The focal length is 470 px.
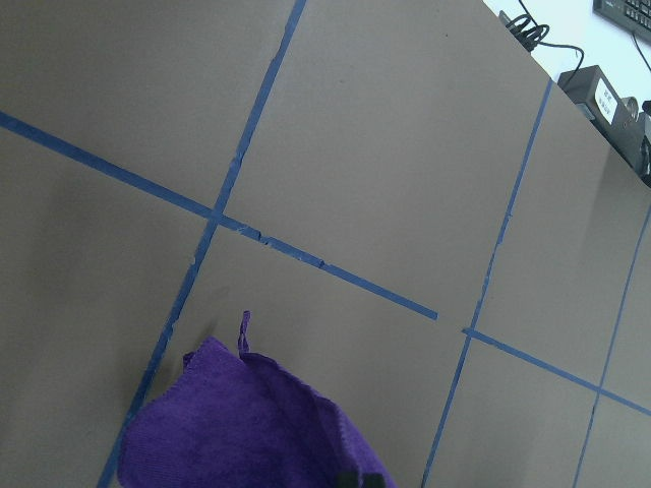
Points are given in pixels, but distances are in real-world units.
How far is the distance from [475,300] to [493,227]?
105 millimetres

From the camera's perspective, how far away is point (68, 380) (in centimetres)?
37.3

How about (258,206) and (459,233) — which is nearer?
(258,206)

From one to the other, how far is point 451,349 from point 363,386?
149 mm

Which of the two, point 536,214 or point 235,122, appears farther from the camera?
point 536,214

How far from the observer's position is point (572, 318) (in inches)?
31.28

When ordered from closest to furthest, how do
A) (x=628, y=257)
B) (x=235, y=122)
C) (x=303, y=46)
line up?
(x=235, y=122)
(x=303, y=46)
(x=628, y=257)

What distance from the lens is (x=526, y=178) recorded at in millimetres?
692

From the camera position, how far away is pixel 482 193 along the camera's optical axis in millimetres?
640

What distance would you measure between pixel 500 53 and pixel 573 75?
30.5 cm

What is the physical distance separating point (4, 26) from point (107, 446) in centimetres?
33.2

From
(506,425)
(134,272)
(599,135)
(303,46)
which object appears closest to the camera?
(134,272)

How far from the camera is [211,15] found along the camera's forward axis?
416mm

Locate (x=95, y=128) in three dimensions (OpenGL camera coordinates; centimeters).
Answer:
(-18.1, 9.3, -37.1)

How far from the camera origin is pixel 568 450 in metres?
0.823

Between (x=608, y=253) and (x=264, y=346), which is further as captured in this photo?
(x=608, y=253)

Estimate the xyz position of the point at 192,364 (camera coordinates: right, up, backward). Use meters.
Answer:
(-0.098, -0.087, -0.350)

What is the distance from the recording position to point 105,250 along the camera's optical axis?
1.251ft

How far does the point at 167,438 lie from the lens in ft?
0.974

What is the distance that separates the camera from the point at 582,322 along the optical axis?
2.668ft

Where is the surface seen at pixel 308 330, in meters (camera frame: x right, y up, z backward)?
(-0.018, -0.089, -0.498)

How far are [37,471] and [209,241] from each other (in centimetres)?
22.4

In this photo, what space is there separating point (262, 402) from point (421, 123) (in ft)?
1.297
